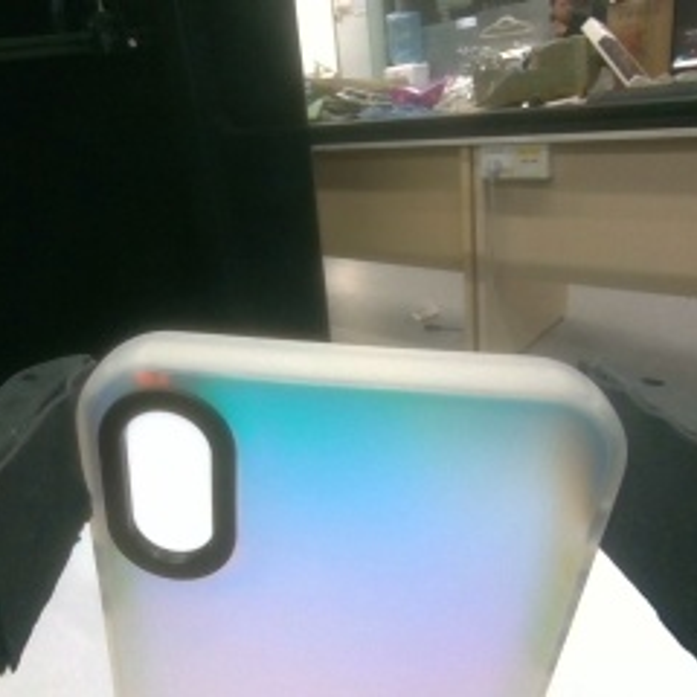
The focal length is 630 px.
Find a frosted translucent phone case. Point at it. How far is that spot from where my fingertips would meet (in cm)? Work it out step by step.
Where the fingertips would meet: pixel (323, 386), depth ~ 11.2 cm
Frosted translucent phone case: pixel (416, 477), depth ~ 8.0 cm
Ahead = object depth - fingertip depth = 8.0 - 11.2 = -3.2 cm
Right of the fingertips ~ 0.9 cm
Down from the fingertips ~ 1.0 cm
Straight-line distance = sqrt(ahead**2 + right**2 + down**2) = sqrt((-3.2)**2 + 0.9**2 + 1.0**2) = 3.5 cm
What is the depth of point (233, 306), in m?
1.60
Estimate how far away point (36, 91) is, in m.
1.25
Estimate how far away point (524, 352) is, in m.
1.97
